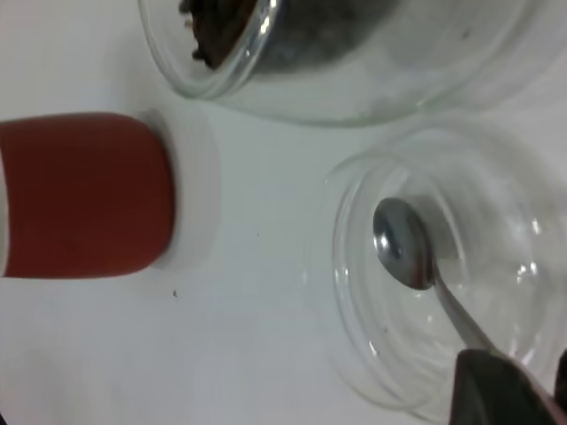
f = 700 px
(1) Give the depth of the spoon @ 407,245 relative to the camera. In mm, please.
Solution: 213 millimeters
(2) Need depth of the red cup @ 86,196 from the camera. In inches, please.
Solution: 13.7 inches
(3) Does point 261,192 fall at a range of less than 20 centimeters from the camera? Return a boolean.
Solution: false
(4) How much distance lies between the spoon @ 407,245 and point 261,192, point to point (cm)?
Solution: 10.5 centimeters
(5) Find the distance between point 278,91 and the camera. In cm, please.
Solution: 28.5 centimeters
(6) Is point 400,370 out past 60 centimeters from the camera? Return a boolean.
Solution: false
